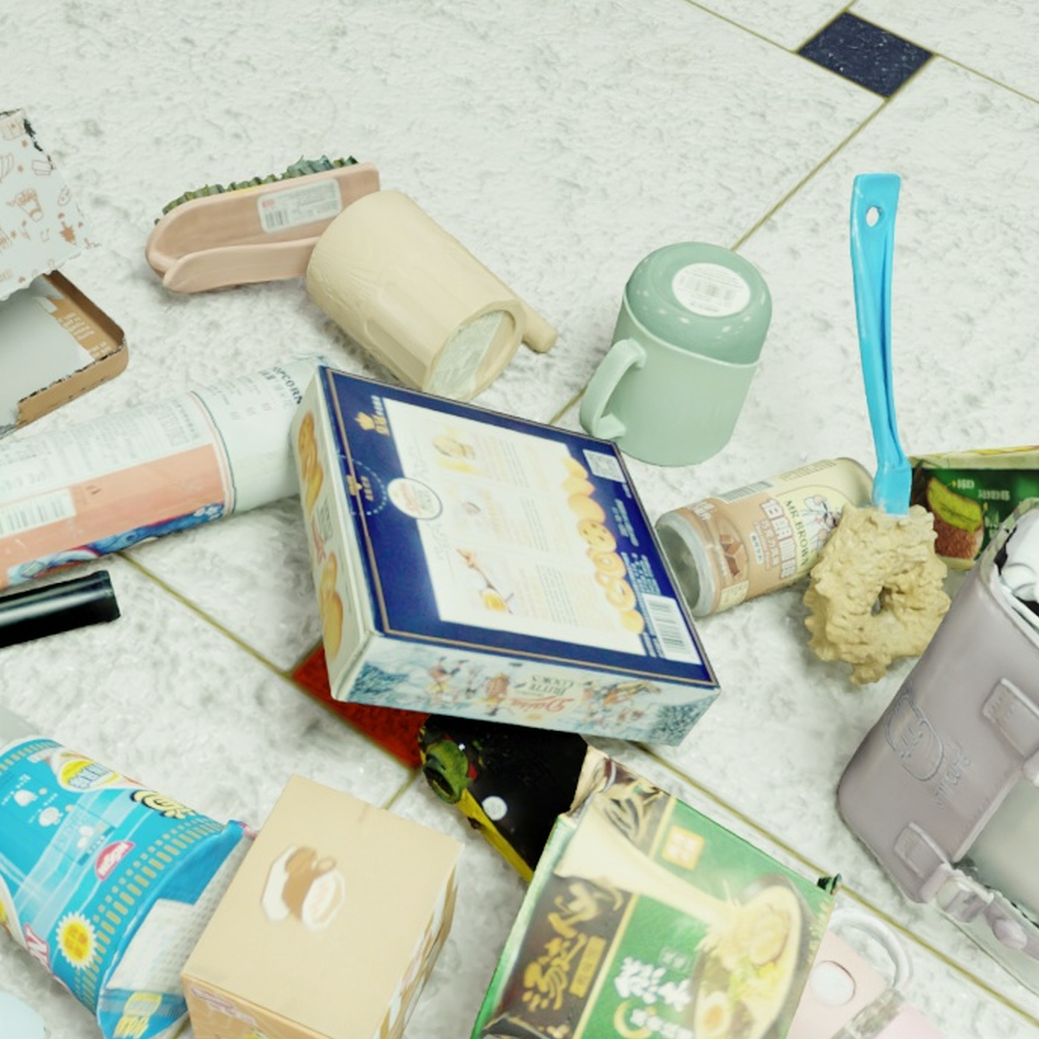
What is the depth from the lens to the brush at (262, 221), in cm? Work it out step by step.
Edge pixels: (150, 233), (380, 188)
Physical size parallel to the image plane ≈ 14.1 cm
Apparent size = √((380 - 150)² + (233 - 188)²) = 234 px
Focal length ≈ 1390 px
Distance from the camera = focal length · physical size / apparent size = 1390 · 14.1 / 234 = 83.8 cm
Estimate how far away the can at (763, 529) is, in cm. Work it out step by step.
Edge pixels: (664, 558), (872, 479)
Physical size parallel to the image plane ≈ 11.8 cm
Apparent size = √((872 - 664)² + (558 - 479)²) = 222 px
Distance from the camera = focal length · physical size / apparent size = 1390 · 11.8 / 222 = 73.9 cm
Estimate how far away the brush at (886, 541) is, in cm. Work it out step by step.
Edge pixels: (873, 174), (873, 683)
Physical size parallel to the image plane ≈ 25.6 cm
Apparent size = 683 - 174 = 509 px
Distance from the camera = focal length · physical size / apparent size = 1390 · 25.6 / 509 = 69.9 cm
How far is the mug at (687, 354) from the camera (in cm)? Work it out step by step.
Edge pixels: (722, 246), (637, 460)
Physical size parallel to the image plane ≈ 12.8 cm
Apparent size = √((722 - 637)² + (460 - 246)²) = 230 px
Distance from the camera = focal length · physical size / apparent size = 1390 · 12.8 / 230 = 77.4 cm
